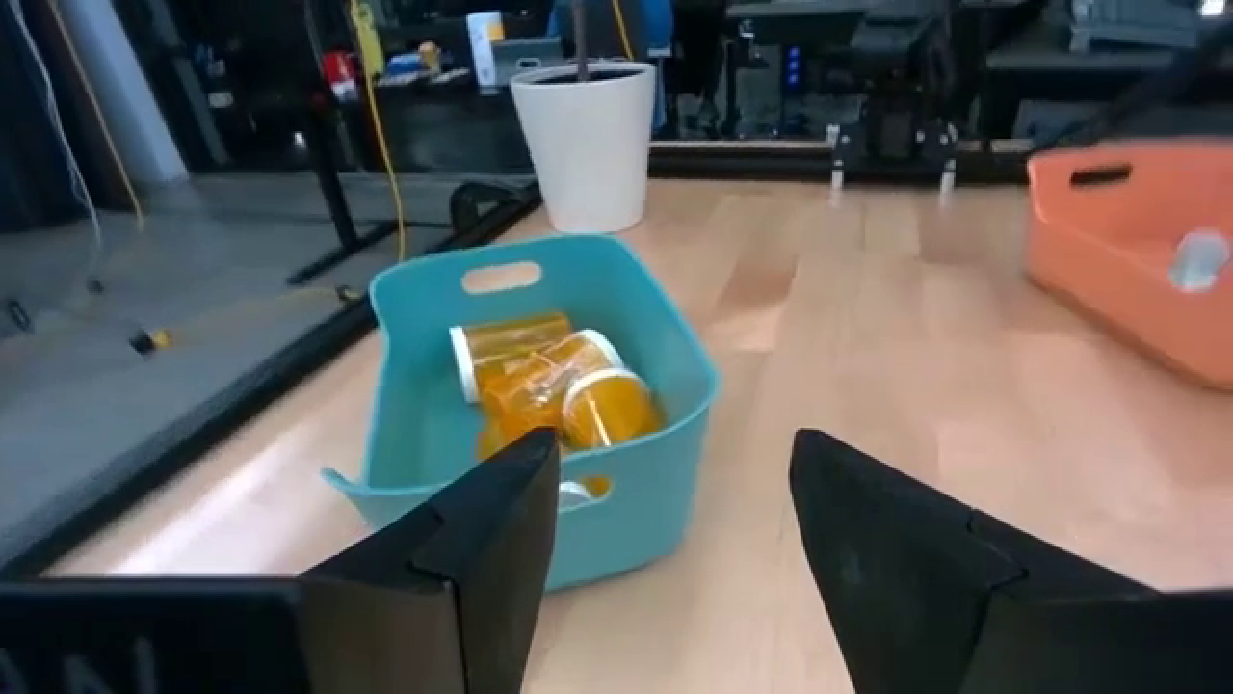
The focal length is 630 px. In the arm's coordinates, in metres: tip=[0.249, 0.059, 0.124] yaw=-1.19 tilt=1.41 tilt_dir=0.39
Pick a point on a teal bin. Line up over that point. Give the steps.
Teal bin: pixel (619, 531)
Going straight down, the gripper lands: below the image
Gap right in the image ~ -0.017 m
Gap up in the image ~ 0.091 m
Image right, in the arm's axes = (cos(yaw), sin(yaw)) = (cos(-1.19), sin(-1.19)) = (0.372, -0.928)
Image up, in the arm's axes = (-sin(yaw), cos(yaw)) = (0.928, 0.372)
Move = gap right * image right + gap up * image up = -0.017 * (0.372, -0.928) + 0.091 * (0.928, 0.372) = (0.078, 0.050) m
Goal = tip + move = (0.249, 0.059) + (0.078, 0.050) = (0.327, 0.109) m
Length of the move = sqrt(0.078**2 + 0.050**2) = 0.093 m
Lined up before moving (within 0.02 m)? 0.093 >= 0.02, so no
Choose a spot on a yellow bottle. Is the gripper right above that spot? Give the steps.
Yellow bottle: pixel (609, 413)
Going straight down, the gripper lands: below the image
Gap right in the image ~ -0.022 m
Gap up in the image ~ 0.165 m
Image right, in the arm's axes = (cos(yaw), sin(yaw)) = (cos(-1.19), sin(-1.19)) = (0.372, -0.928)
Image up, in the arm's axes = (-sin(yaw), cos(yaw)) = (0.928, 0.372)
Move = gap right * image right + gap up * image up = -0.022 * (0.372, -0.928) + 0.165 * (0.928, 0.372) = (0.145, 0.082) m
Goal = tip + move = (0.249, 0.059) + (0.145, 0.082) = (0.394, 0.141) m
Length of the move = sqrt(0.145**2 + 0.082**2) = 0.167 m
Lined up (within 0.02 m)? 0.167 >= 0.02, so no
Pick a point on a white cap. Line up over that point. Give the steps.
White cap: pixel (465, 363)
Going straight down, the gripper lands: below the image
Gap right in the image ~ -0.106 m
Gap up in the image ~ 0.222 m
Image right, in the arm's axes = (cos(yaw), sin(yaw)) = (cos(-1.19), sin(-1.19)) = (0.372, -0.928)
Image up, in the arm's axes = (-sin(yaw), cos(yaw)) = (0.928, 0.372)
Move = gap right * image right + gap up * image up = -0.106 * (0.372, -0.928) + 0.222 * (0.928, 0.372) = (0.167, 0.181) m
Goal = tip + move = (0.249, 0.059) + (0.167, 0.181) = (0.416, 0.240) m
Length of the move = sqrt(0.167**2 + 0.181**2) = 0.246 m
Lined up before moving (within 0.02 m)? 0.246 >= 0.02, so no
